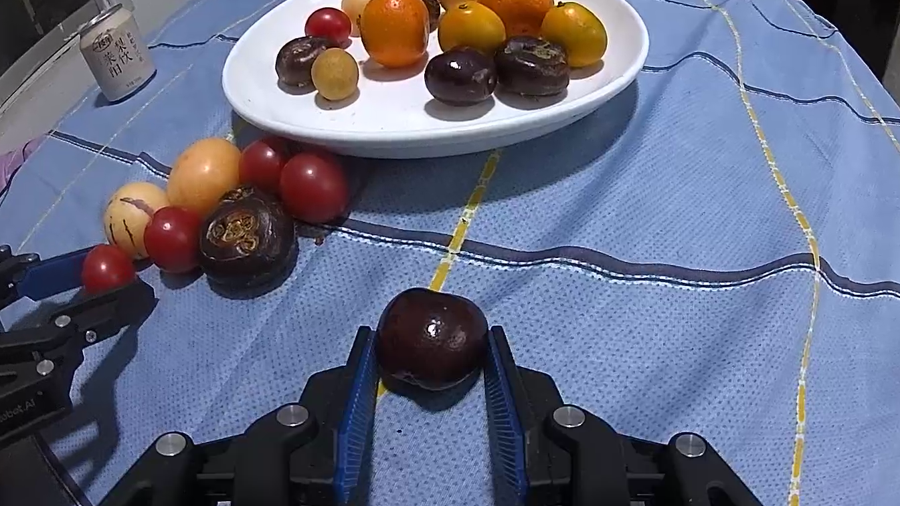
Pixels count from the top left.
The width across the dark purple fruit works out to 0.031 m.
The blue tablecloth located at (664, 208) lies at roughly 0.155 m from the camera.
